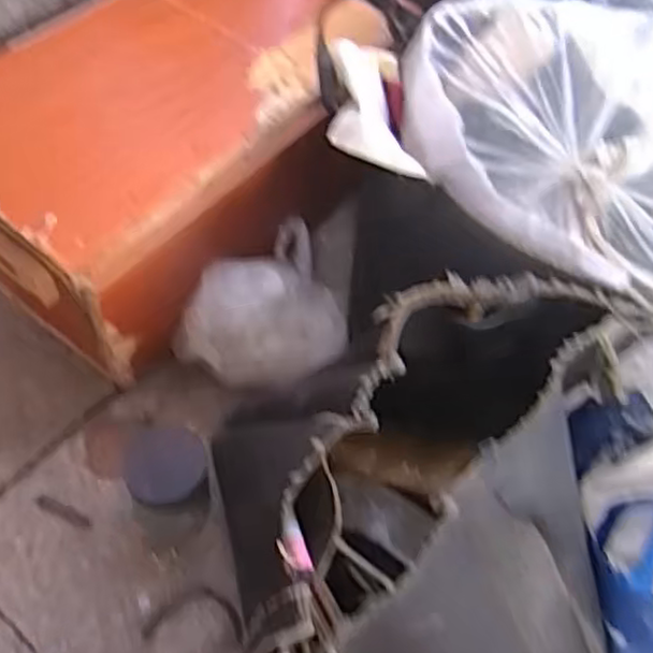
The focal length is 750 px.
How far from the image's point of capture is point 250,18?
714mm

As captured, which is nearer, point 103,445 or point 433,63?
point 433,63

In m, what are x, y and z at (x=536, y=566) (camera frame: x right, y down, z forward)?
(0.134, 0.152, 0.488)

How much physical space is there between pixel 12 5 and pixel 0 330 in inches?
12.10

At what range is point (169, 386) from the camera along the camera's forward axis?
70.1 cm

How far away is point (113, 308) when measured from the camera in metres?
0.589

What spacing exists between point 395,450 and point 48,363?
34.0cm

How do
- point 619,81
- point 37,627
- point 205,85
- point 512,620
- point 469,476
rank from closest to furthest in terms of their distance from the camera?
point 469,476 → point 512,620 → point 619,81 → point 37,627 → point 205,85

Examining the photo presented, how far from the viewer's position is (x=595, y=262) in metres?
0.519

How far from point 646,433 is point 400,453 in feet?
0.598

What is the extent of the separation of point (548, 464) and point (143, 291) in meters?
0.345

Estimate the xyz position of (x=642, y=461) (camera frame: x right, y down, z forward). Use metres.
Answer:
(0.226, 0.095, 0.539)

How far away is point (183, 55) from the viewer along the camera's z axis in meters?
0.685

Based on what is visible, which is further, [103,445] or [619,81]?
[103,445]

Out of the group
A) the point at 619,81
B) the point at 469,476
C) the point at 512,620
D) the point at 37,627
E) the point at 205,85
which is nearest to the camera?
the point at 469,476

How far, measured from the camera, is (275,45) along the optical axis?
0.702 metres

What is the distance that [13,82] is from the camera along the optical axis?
2.096ft

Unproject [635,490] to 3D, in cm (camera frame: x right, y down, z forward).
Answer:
(21.7, 11.4, 53.3)

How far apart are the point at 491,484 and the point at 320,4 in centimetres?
50.4

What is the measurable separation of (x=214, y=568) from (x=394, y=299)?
11.97 inches

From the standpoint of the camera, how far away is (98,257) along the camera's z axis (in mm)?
555

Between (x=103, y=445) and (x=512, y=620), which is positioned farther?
(x=103, y=445)

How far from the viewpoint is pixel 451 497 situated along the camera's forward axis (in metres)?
0.432
